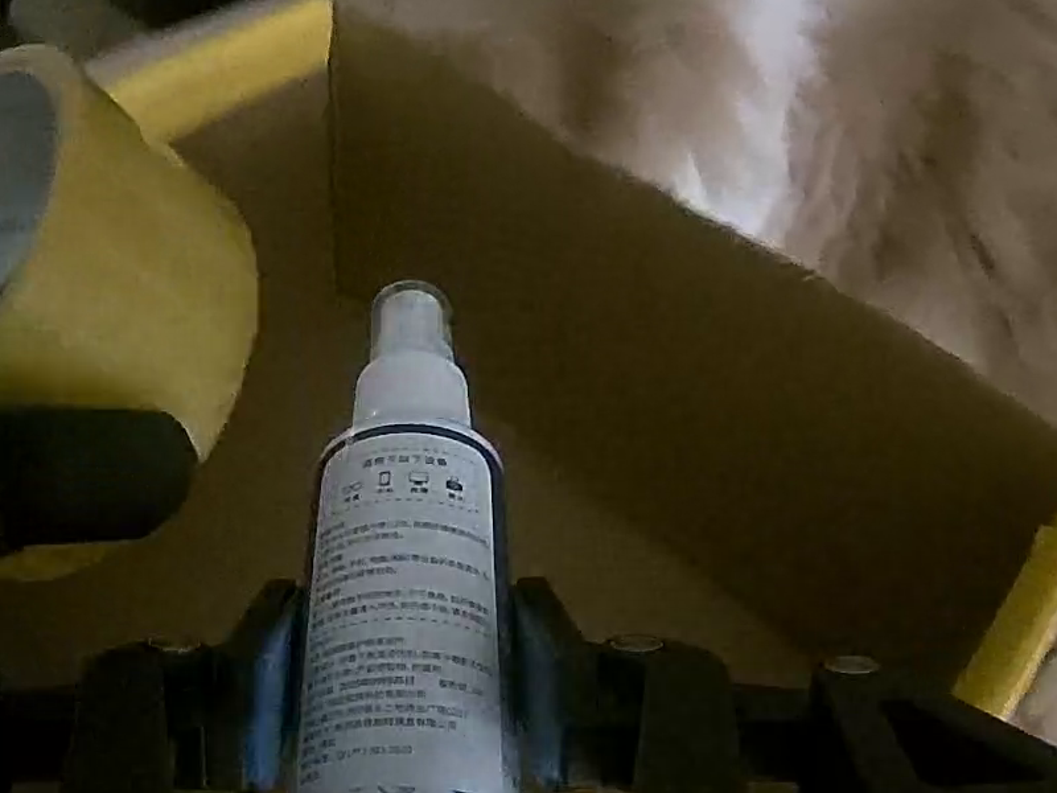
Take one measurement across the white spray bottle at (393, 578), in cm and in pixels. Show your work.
Physical size ~ 2.5 cm
Edge pixels: (308, 578), (505, 578)
Size in the image = 505 - 308 = 197 px
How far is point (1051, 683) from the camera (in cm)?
22.8
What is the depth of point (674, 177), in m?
0.298
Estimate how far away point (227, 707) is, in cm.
9.5
